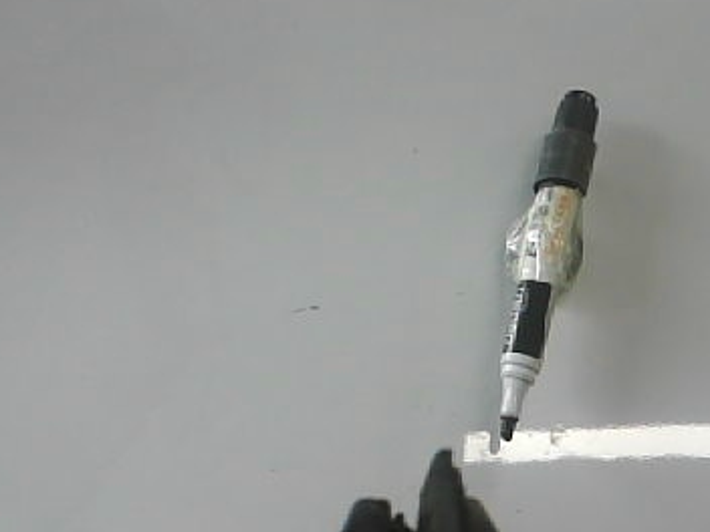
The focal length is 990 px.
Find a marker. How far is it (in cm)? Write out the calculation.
Pixel: (543, 246)
Edges: (524, 402), (564, 98)
Apparent span = sqrt((564 - 524)^2 + (402 - 98)^2) = 307 px
True span: about 11.9 cm
Distance = focal length * true span / apparent span = 990 * 11.9 / 307 = 38.4 cm
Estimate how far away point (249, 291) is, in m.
0.382
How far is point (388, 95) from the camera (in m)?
0.398
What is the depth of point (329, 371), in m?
0.376
